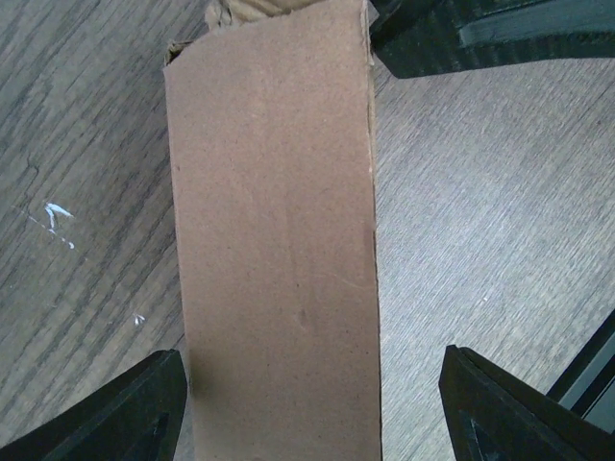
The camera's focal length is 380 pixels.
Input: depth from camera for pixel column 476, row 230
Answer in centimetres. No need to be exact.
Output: 19 centimetres
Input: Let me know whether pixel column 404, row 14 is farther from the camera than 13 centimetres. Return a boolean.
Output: false
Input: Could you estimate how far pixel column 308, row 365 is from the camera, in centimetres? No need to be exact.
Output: 8 centimetres
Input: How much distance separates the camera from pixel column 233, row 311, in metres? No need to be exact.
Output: 0.09 metres
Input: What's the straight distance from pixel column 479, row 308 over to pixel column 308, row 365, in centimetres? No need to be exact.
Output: 15 centimetres
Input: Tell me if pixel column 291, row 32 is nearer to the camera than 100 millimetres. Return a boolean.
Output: true
